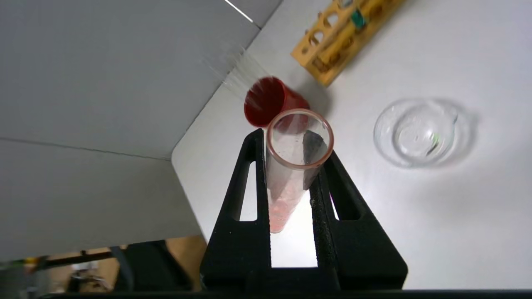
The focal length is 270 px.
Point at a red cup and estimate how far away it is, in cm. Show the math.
Location: (272, 99)
Opposite edges: (244, 110), (292, 90)
Apparent size = √((292 - 244)² + (110 - 90)²) = 52 px
Actual size ≈ 8.5 cm
Depth = focal length · actual size / apparent size = 270 · 8.5 / 52 = 44.1 cm
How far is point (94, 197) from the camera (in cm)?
68.9
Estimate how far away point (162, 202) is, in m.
0.87
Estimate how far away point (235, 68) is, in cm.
61.0
